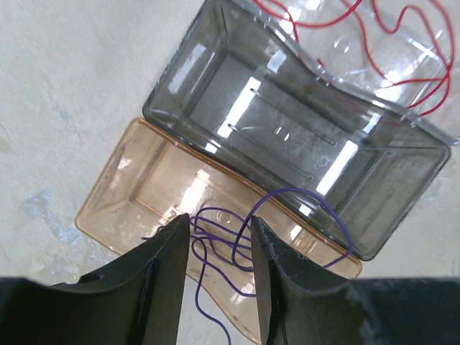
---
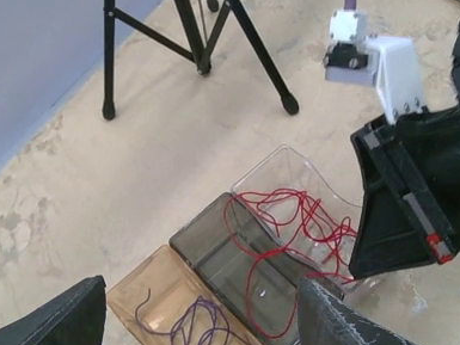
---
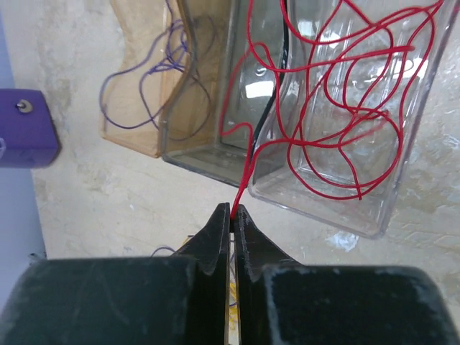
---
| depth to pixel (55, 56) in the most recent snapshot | 16 inches |
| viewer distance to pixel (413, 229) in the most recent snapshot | 7 inches |
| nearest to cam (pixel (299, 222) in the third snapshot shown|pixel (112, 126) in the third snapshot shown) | pixel (299, 222) in the third snapshot shown |
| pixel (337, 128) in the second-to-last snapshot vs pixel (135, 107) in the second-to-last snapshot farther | pixel (135, 107) in the second-to-last snapshot |
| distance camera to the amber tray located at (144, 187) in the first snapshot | 9 inches |
